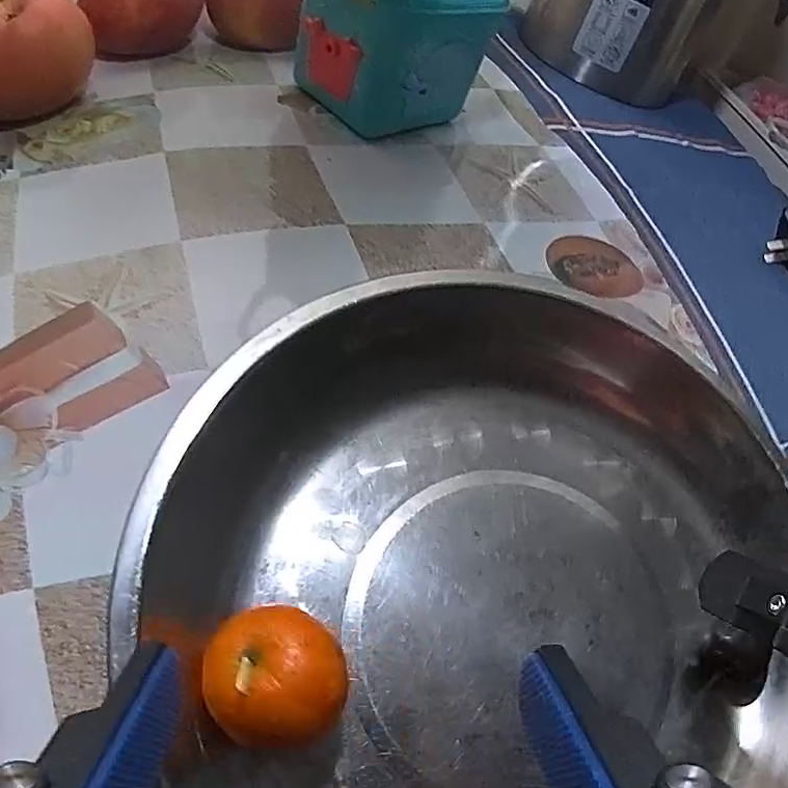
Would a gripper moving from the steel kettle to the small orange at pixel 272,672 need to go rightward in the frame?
no
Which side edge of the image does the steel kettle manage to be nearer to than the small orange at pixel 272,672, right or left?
right
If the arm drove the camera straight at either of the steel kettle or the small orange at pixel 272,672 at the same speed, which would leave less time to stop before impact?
the small orange
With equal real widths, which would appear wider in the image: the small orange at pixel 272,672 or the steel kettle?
the small orange
